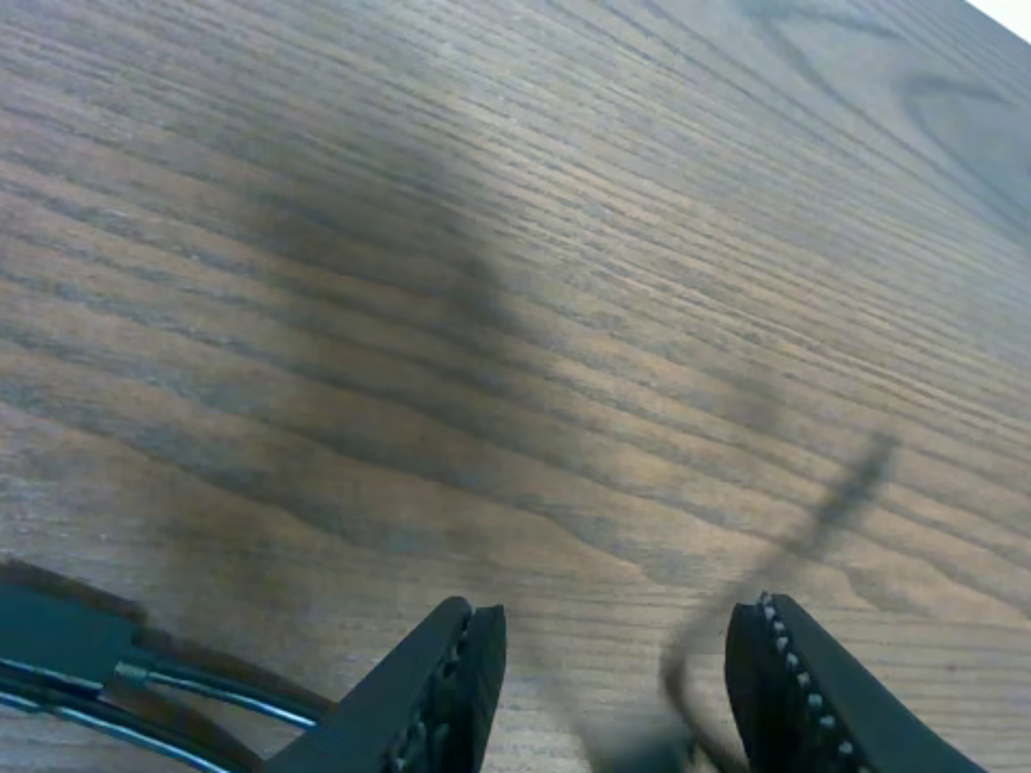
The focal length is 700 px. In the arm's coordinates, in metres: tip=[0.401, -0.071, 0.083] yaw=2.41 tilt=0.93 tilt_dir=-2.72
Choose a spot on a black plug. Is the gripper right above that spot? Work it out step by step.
Black plug: at (22, 631)
Where the gripper would land: (433, 644)
Offset right in the image ~ -0.079 m
Offset up in the image ~ 0.001 m
Image right, in the arm's axes = (cos(yaw), sin(yaw)) = (cos(2.41), sin(2.41)) = (-0.744, 0.668)
Image up, in the arm's axes = (-sin(yaw), cos(yaw)) = (-0.668, -0.744)
Move = offset right * image right + offset up * image up = -0.079 * (-0.744, 0.668) + 0.001 * (-0.668, -0.744) = (0.058, -0.054) m
Target = tip + move = (0.401, -0.071) + (0.058, -0.054) = (0.459, -0.125) m
Length of the move = sqrt(0.058**2 + (-0.054)**2) = 0.079 m
Lined up (within 0.02 m)? 0.079 >= 0.02, so no
